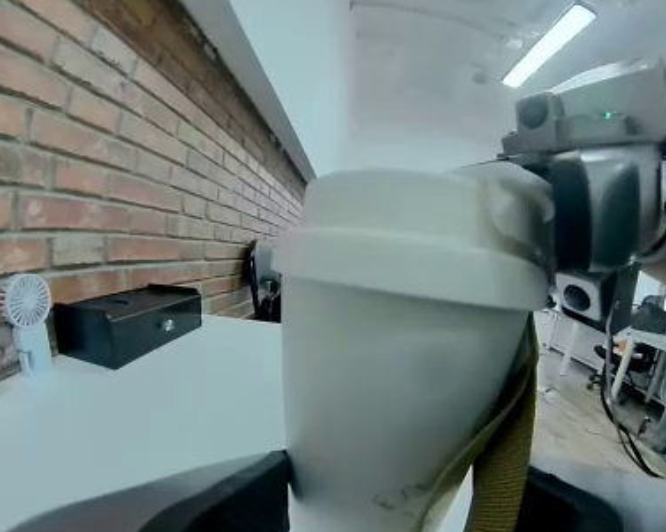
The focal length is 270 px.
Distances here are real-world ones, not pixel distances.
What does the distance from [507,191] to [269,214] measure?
52.98 inches

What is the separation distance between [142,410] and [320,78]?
5.146 feet

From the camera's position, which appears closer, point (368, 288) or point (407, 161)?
point (368, 288)

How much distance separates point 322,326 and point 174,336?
0.48 metres

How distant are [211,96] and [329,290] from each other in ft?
2.84

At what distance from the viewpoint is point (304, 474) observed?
84mm

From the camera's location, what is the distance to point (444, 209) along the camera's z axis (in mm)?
62

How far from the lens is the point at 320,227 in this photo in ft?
0.25

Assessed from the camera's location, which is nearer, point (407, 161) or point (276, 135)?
point (276, 135)

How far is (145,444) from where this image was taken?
0.19 meters

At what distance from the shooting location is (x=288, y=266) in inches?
3.05

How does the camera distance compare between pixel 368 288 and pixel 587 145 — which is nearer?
pixel 368 288

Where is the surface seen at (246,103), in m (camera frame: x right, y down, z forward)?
(-0.311, -0.575, 0.905)

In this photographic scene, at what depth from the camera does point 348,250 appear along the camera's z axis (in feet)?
0.21

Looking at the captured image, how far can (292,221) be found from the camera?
5.888ft

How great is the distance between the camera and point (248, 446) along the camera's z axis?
210 millimetres

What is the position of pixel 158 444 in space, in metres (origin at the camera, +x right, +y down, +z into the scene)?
(-0.169, 0.153, 0.195)

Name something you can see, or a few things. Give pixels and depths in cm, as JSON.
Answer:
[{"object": "bottle", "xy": [403, 387], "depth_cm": 6.4}]
